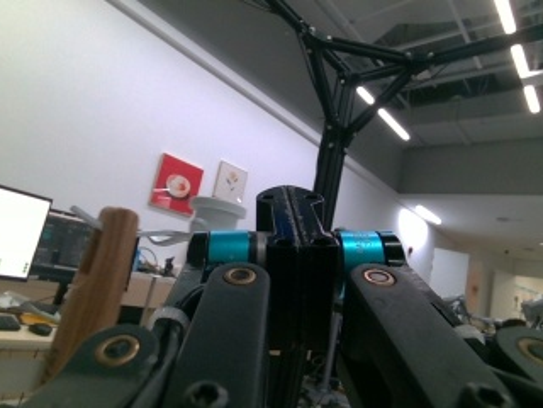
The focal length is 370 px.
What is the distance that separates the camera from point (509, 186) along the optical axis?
17.472ft

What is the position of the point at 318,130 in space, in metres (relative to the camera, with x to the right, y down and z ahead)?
(0.583, -0.933, 4.695)

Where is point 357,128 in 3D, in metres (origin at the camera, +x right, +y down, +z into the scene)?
(0.361, -0.320, 1.583)

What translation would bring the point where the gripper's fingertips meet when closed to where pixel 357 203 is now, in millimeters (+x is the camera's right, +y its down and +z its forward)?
(1222, -20, 5268)

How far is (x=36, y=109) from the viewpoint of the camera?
8.191 ft

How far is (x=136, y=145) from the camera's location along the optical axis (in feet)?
9.938

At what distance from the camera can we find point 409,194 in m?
6.153

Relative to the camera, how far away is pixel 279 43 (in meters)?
4.196

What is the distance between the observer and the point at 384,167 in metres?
5.935

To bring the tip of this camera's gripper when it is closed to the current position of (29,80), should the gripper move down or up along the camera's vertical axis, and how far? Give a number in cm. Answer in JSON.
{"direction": "up", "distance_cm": 86.6}

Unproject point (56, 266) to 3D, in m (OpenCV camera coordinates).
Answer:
(-0.986, 0.285, 1.633)

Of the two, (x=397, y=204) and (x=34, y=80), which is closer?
(x=34, y=80)

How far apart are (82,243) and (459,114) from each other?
16.906 feet

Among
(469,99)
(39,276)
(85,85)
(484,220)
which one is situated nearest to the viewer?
(39,276)

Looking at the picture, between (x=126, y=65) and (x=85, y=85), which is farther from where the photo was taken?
(x=126, y=65)

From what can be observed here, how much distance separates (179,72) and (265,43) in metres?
1.213

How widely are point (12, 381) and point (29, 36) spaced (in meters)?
2.219

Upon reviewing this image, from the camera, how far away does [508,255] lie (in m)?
6.558

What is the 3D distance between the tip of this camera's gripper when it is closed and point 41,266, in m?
1.820

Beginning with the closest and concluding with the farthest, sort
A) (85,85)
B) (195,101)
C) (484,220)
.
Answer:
(85,85), (195,101), (484,220)

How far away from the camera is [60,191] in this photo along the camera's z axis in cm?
262.2

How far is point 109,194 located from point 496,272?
20.807 ft

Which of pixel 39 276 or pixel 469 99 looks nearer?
pixel 39 276

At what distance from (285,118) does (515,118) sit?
3.054 meters

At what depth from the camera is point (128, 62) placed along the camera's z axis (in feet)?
9.719

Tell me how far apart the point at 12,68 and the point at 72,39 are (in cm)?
48.6

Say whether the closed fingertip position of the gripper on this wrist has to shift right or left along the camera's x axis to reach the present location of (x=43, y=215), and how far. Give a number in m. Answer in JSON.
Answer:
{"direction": "left", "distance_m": 0.978}
